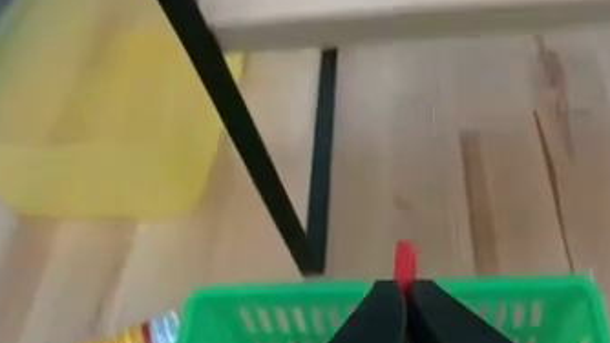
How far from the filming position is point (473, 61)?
0.369 meters

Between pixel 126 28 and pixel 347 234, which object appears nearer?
pixel 347 234

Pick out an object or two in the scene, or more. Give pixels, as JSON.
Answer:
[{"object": "green basket", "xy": [512, 327]}]

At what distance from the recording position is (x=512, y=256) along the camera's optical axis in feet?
0.905

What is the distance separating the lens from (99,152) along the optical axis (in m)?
0.285

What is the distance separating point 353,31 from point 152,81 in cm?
25.3

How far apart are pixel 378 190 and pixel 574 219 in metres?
0.100

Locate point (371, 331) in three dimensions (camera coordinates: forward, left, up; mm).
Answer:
(81, -9, -22)

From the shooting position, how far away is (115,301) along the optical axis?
0.993ft

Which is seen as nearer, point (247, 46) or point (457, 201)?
point (247, 46)

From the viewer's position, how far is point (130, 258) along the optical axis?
0.318 meters

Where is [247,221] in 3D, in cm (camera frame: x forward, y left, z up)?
(32.0, 3.0, -2.7)

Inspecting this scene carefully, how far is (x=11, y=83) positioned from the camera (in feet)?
1.183

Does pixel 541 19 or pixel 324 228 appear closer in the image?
pixel 541 19

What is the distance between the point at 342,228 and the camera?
0.305 m

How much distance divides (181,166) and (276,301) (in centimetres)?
11.1

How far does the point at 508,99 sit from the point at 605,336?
185mm

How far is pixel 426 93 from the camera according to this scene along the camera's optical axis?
1.175 ft
